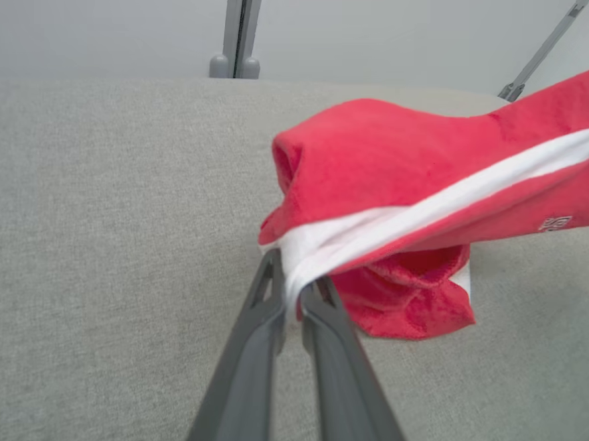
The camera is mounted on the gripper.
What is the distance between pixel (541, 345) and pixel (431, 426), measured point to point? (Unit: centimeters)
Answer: Straight line: 13.7 centimeters.
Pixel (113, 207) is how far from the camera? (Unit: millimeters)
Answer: Approximately 239 millimeters.
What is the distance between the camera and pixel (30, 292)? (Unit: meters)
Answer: The depth is 0.190 meters.
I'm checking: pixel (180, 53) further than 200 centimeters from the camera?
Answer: no
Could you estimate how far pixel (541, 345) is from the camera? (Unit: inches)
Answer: Somewhere near 10.4 inches.
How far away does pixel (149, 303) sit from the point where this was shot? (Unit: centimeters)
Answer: The depth is 20.2 centimeters.
